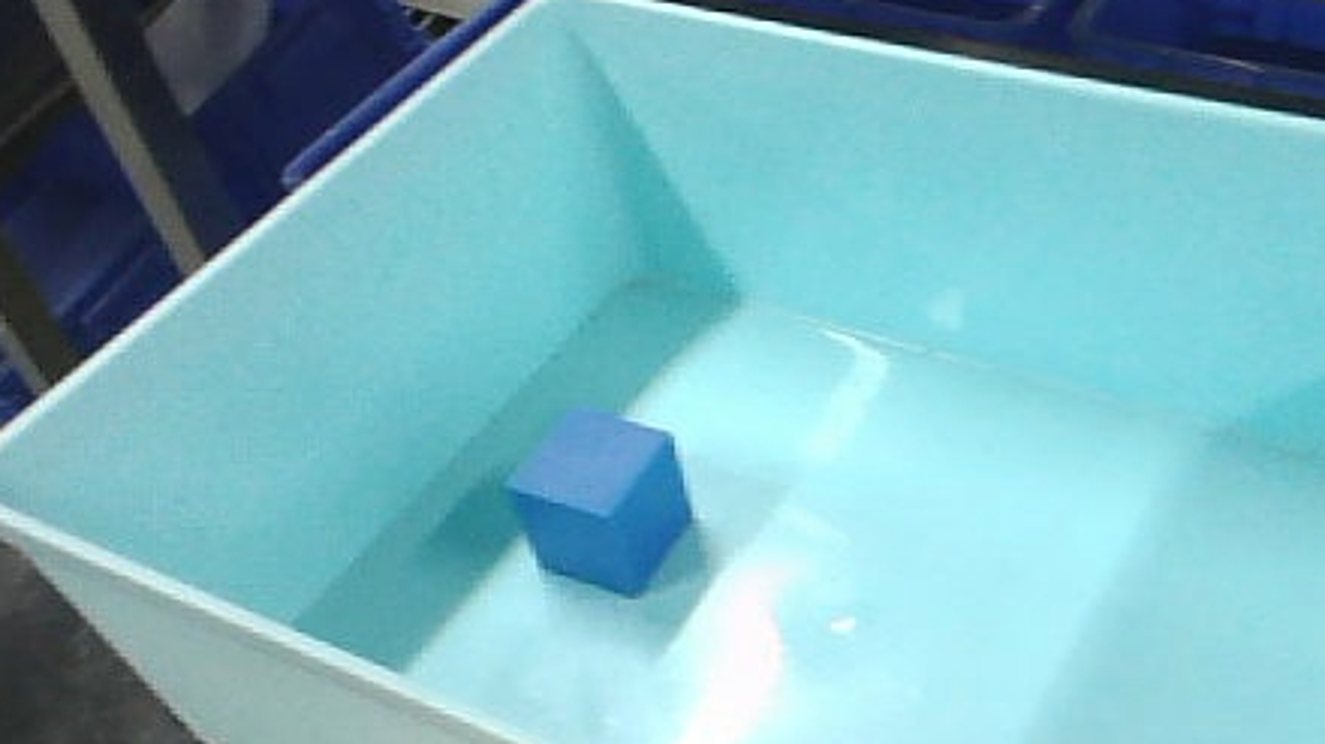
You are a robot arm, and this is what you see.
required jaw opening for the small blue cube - 0.046m.
